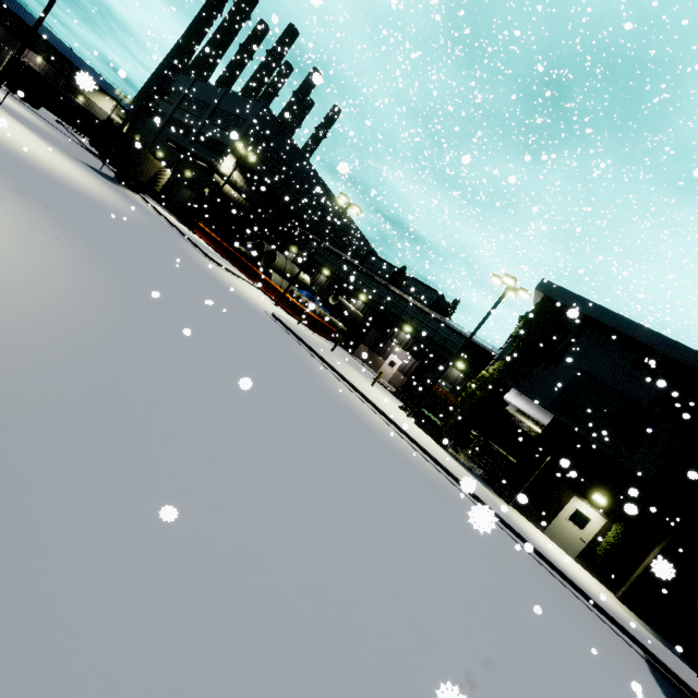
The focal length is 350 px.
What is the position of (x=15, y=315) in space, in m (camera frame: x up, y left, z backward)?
(0.47, 4.66, -4.88)

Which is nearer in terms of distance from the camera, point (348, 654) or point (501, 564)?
point (348, 654)

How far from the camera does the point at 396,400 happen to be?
26.3 meters

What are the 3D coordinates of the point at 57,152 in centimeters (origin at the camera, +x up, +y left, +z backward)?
(1266, 1877, -2245)

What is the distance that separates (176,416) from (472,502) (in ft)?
40.9

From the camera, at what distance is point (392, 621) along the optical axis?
454cm

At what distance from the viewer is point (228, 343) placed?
10641 millimetres

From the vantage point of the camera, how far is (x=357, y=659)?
364 centimetres

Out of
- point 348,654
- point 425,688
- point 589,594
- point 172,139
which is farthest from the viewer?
point 172,139

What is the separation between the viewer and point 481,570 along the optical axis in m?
8.15

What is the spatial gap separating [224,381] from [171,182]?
41830 mm

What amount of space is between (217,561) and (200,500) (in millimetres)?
815

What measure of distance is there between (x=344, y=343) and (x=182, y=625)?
3257 centimetres

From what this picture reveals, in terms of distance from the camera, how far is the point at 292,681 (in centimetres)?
301

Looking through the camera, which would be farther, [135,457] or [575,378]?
[575,378]

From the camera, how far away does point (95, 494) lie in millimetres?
3309

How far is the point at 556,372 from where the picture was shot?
723 inches

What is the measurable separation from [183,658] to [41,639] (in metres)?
0.95

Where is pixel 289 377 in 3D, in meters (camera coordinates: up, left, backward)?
(-0.98, 2.02, -11.84)

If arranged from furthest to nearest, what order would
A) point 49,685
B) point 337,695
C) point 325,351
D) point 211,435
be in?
1. point 325,351
2. point 211,435
3. point 337,695
4. point 49,685

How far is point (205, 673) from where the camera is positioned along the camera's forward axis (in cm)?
263

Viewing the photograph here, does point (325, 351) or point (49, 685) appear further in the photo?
point (325, 351)

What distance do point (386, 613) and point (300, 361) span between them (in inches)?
460
